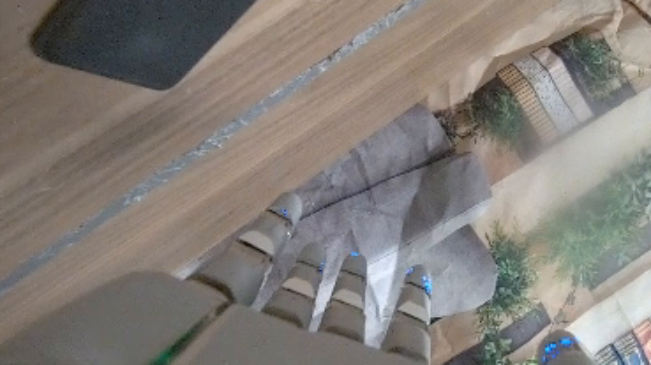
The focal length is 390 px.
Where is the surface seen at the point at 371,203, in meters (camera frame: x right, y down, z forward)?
(0.066, 0.029, 0.544)

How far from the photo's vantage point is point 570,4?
57.3cm

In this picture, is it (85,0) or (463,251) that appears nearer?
(85,0)

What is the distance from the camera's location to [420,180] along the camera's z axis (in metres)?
0.544

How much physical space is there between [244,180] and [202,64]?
183 millimetres

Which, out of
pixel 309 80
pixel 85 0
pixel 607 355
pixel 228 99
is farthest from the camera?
pixel 607 355

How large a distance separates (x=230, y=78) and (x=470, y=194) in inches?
14.71

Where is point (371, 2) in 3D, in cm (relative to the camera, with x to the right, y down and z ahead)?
(3.1, -10.2, 26.2)

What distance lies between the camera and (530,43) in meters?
0.566

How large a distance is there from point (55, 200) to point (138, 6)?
12.8cm

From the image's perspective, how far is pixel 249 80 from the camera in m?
0.253

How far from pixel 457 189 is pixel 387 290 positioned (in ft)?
0.524

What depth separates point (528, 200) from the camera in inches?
19.85

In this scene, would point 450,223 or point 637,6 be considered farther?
point 637,6

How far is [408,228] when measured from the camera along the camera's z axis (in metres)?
0.541

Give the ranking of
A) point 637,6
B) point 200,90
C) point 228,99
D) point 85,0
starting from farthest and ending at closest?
1. point 637,6
2. point 228,99
3. point 200,90
4. point 85,0

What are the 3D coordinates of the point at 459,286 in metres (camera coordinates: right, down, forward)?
(0.180, 0.129, 0.496)

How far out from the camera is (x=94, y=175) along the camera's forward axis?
0.777 ft

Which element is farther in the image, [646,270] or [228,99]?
[646,270]

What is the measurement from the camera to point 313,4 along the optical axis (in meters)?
0.228

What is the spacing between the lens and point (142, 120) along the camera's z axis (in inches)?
8.79

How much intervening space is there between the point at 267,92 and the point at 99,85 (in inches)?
4.22

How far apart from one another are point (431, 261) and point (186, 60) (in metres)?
0.410
